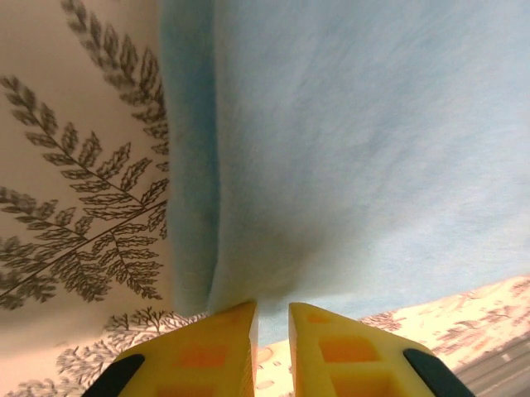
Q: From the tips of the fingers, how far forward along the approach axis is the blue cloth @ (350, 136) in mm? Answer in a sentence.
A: In the gripper's forward direction, the gap from the tips to the blue cloth measures 11 millimeters.
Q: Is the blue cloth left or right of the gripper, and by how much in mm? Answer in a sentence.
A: I need to move sideways to line up with the blue cloth, and the move is 19 millimeters right.
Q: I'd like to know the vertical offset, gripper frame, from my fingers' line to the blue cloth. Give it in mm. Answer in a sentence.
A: To line the gripper up with the blue cloth in its own frame, it must move 51 millimeters up.
